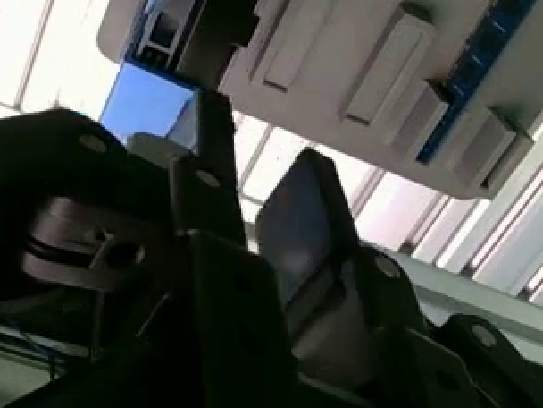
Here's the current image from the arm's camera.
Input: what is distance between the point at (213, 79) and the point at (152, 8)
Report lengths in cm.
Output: approximately 2.2 centimeters
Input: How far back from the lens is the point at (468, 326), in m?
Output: approximately 0.124 meters
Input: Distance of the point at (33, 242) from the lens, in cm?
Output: approximately 10.4 centimeters
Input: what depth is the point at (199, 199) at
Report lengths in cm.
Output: approximately 10.8 centimeters
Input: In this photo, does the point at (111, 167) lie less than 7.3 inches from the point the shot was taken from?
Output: yes
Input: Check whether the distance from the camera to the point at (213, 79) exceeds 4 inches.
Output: yes
